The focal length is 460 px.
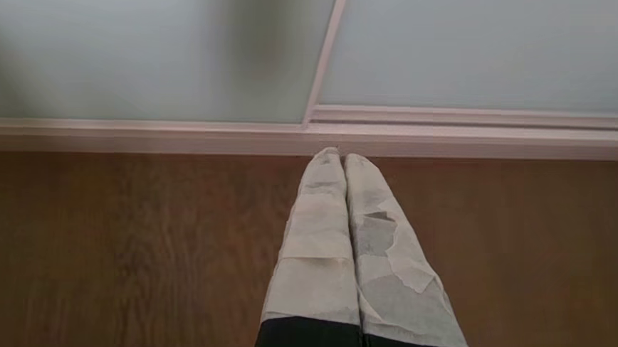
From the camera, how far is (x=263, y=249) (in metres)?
0.763

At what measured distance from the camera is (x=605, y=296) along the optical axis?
85.2 centimetres

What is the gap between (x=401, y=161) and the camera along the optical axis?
88.1 cm

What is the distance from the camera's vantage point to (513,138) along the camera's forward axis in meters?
0.861

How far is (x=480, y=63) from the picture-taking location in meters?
0.663

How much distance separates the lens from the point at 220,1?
52.2cm

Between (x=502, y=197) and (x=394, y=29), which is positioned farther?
(x=502, y=197)

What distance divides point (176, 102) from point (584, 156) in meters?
0.822

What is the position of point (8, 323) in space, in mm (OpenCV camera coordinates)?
(-443, 220, 651)

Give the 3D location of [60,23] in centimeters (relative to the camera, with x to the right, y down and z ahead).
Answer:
(-28.9, -17.5, 53.1)

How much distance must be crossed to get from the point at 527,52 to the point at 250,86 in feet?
1.282

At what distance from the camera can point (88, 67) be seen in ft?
1.984

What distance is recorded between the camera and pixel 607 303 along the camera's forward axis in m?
0.847

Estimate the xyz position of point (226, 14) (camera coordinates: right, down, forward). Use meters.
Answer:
(-0.096, -0.185, 0.539)

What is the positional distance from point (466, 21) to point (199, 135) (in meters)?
0.445

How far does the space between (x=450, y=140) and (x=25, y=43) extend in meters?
0.683

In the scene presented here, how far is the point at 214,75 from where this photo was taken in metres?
0.643

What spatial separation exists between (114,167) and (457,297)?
0.634m

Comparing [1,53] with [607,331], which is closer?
[1,53]

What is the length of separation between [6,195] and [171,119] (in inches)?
11.72

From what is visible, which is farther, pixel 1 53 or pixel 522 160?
pixel 522 160
